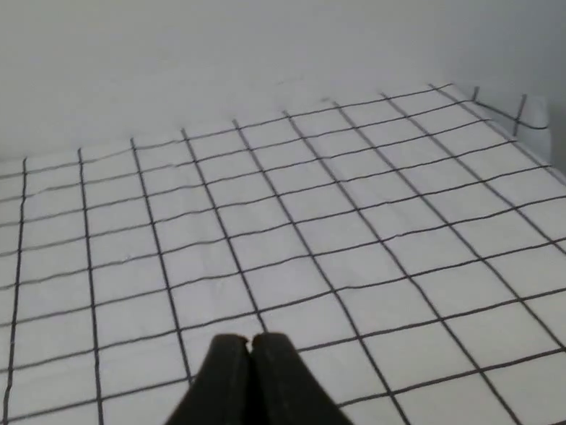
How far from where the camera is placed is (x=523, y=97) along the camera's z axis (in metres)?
0.66

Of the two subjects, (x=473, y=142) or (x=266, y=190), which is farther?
(x=473, y=142)

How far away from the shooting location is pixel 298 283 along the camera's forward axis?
40.7 centimetres

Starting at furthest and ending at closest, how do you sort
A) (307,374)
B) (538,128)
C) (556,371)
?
(538,128) > (556,371) > (307,374)

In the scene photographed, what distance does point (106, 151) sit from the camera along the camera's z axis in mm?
576

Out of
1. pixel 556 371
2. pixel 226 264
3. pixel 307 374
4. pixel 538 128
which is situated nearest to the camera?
pixel 307 374

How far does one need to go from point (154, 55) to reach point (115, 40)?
0.04m

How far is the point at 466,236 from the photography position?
0.44 meters

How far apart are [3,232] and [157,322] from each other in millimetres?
171

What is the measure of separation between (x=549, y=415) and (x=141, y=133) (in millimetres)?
410

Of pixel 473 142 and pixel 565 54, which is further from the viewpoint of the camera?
pixel 565 54

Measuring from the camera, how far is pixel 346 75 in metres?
0.61

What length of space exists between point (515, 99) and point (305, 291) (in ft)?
1.21

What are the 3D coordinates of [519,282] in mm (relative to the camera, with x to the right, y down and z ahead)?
(138, 41, 398)

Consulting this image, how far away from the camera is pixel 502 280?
400 mm

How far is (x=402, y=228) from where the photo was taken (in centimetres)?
44.8

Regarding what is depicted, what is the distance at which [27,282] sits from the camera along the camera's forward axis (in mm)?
426

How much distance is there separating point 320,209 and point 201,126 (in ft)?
0.59

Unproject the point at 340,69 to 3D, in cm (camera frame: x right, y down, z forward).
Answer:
(5.2, -13.2, 60.9)

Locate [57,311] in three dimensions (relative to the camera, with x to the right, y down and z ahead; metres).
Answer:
(-0.141, 0.062, 0.399)

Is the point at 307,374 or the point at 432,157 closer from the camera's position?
the point at 307,374

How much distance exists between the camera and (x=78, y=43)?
0.54 meters

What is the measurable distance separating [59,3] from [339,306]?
0.34m
